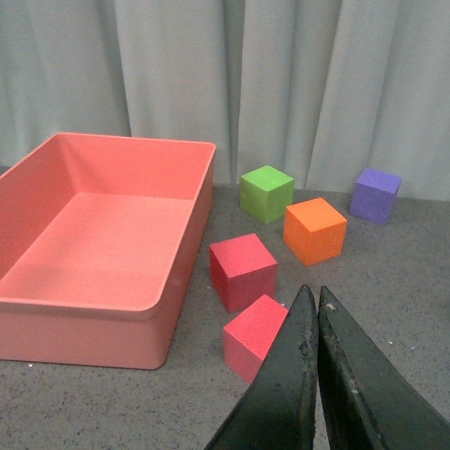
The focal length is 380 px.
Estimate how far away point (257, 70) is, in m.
0.539
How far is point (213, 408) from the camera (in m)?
0.341
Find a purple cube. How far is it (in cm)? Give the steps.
Pixel: (375, 191)
Edges: (367, 219), (381, 171)
Size in pixels = √((381 - 367)² + (219 - 171)²) = 50 px
Real size ≈ 8.0 cm
Depth = focal length · real size / size in pixels = 380 · 8.0 / 50 = 60.8 cm
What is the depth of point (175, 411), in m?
0.337
